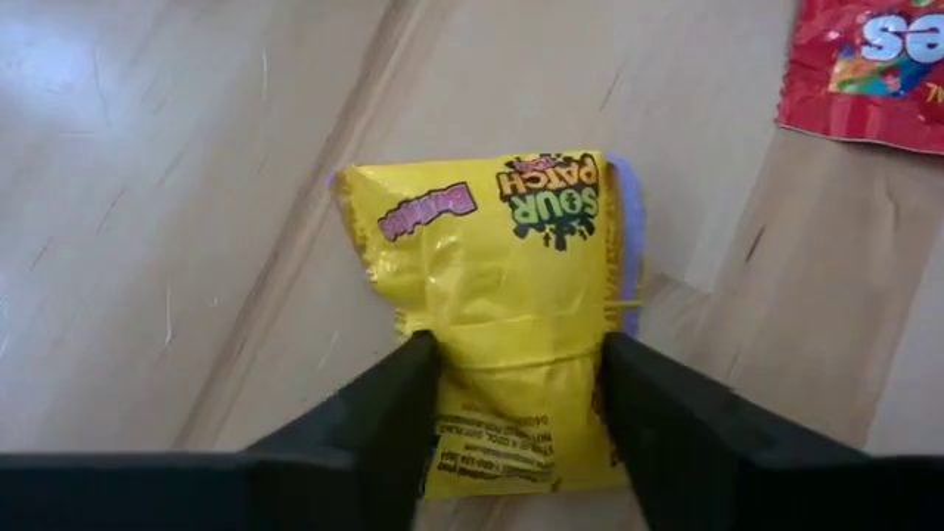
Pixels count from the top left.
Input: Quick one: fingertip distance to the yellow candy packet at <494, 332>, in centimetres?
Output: 1.8 cm
